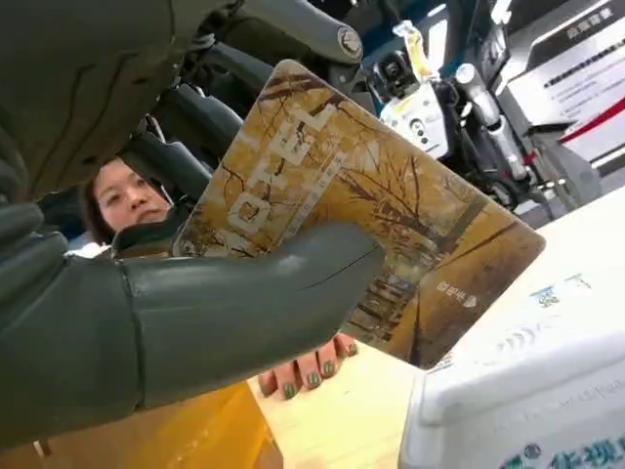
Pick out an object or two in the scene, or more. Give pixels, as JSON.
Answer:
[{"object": "golden-brown hotel card", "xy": [359, 215]}]

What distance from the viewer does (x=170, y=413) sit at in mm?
150

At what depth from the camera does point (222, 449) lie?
0.547 ft

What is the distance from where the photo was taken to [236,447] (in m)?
0.175

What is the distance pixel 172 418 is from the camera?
0.495ft
